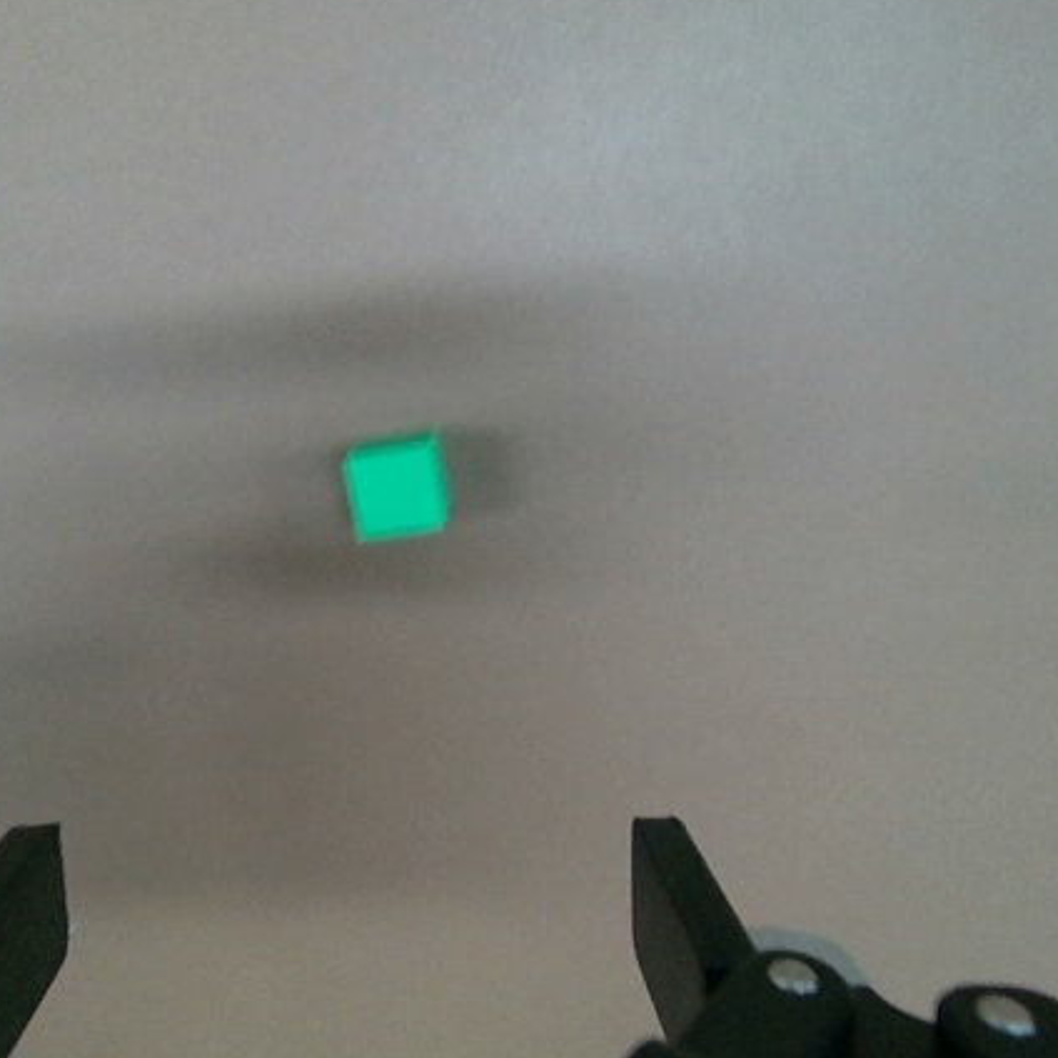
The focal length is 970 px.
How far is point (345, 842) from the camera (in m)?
0.465
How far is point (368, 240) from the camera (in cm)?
39.0
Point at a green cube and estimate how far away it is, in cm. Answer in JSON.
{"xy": [397, 487], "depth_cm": 39.0}
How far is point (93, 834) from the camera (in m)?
0.480
